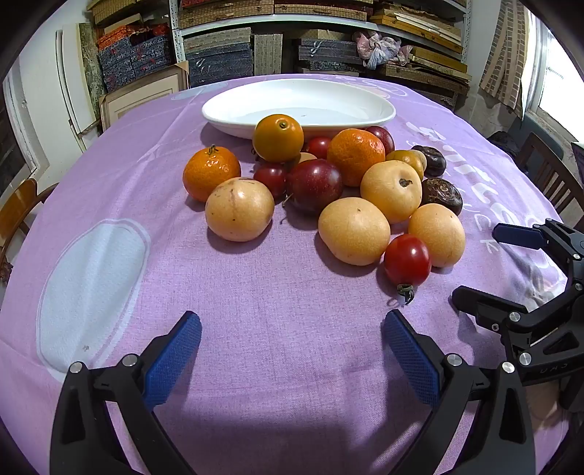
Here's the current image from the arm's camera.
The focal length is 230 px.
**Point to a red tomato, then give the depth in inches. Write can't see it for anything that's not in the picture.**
(407,259), 4.2 inches

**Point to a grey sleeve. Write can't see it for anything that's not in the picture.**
can't see it

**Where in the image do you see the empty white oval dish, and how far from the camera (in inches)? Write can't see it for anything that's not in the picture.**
(234,110), 10.9 inches

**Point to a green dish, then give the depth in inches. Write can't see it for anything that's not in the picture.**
can't see it

